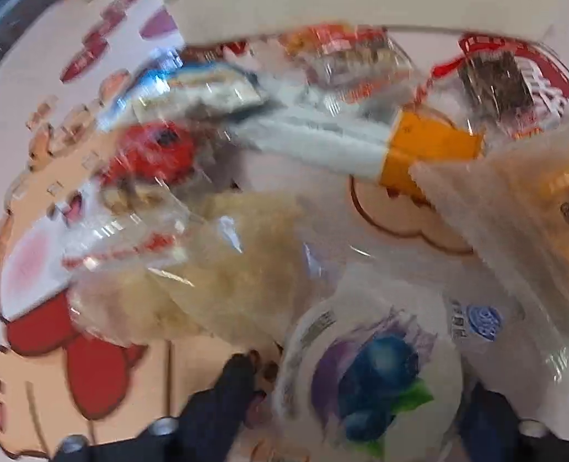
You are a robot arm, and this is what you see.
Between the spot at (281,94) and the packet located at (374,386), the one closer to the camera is the packet located at (374,386).
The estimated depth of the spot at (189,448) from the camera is 6.7 centimetres.
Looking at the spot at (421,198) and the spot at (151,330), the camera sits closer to the spot at (151,330).
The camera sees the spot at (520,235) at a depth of 9.7 centimetres.
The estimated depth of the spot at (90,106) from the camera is 22.0 centimetres.
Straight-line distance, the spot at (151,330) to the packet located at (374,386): 8.3 centimetres.
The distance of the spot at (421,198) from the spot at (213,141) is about 9.6 centimetres.
